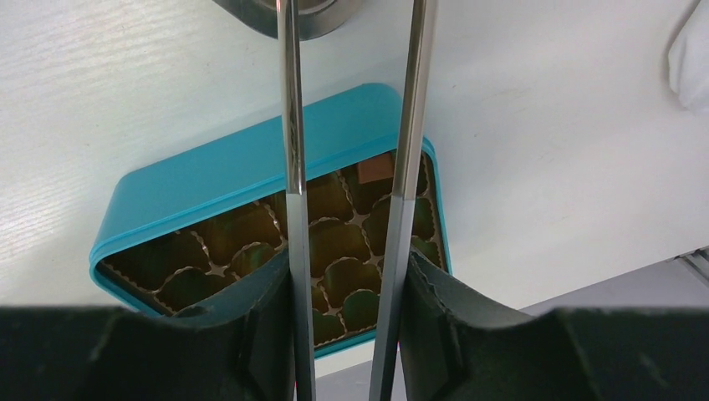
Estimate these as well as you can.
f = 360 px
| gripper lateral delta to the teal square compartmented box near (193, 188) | left by 3.0 inches |
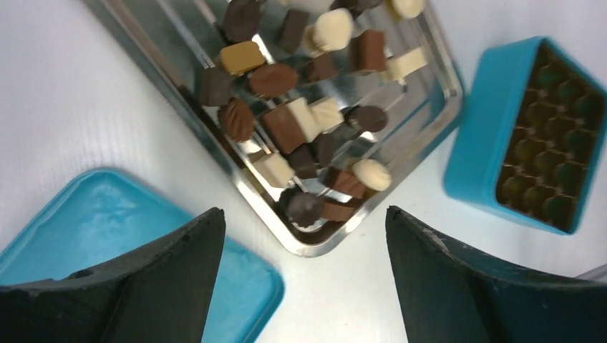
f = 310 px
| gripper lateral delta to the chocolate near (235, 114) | left by 2.1 inches |
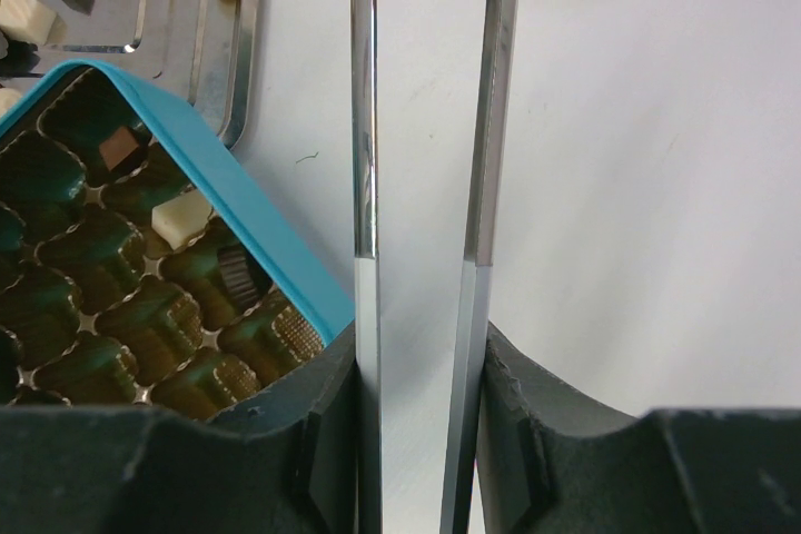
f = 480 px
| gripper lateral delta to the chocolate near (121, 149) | left by 5.7 inches |
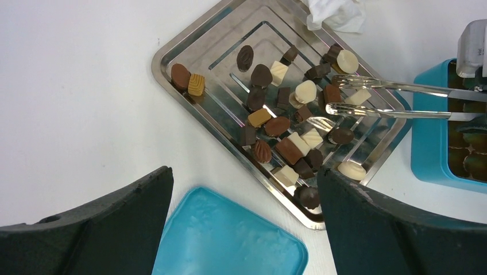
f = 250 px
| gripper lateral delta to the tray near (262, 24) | right by 1.1 inches |
